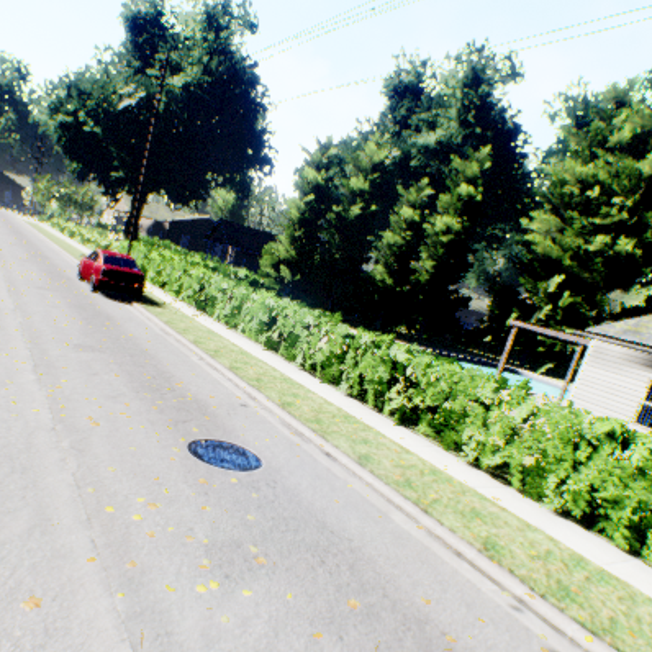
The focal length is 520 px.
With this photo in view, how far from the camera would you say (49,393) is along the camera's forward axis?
25.7 feet

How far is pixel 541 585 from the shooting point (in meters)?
6.11

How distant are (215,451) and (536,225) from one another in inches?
1802

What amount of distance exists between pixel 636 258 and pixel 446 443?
124ft

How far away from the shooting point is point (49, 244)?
3834 cm

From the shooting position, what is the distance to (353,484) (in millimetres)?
7882

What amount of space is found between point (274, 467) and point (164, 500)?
2.24m

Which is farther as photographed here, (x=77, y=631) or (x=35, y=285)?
(x=35, y=285)

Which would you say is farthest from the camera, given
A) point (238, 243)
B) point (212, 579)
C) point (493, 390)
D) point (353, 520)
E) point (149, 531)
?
point (238, 243)

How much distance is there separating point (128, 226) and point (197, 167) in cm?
1018

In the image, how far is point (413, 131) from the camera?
56.5 m

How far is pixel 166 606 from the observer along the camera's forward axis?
390cm

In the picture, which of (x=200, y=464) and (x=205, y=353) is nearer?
(x=200, y=464)

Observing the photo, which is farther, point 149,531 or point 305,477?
point 305,477

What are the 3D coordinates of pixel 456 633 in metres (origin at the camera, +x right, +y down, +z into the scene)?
(1.22, 2.91, 4.81)

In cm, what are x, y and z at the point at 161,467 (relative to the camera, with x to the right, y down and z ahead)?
(-213, 183, 640)

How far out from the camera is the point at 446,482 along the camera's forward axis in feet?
29.2

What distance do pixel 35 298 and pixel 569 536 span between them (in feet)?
49.4

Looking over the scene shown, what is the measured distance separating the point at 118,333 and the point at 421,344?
99.7ft

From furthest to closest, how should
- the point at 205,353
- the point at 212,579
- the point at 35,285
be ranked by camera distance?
1. the point at 35,285
2. the point at 205,353
3. the point at 212,579

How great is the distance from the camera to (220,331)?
61.0 ft

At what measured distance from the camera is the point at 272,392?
38.6 ft

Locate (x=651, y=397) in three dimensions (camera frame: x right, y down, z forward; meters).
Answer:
(10.04, 2.34, 17.30)
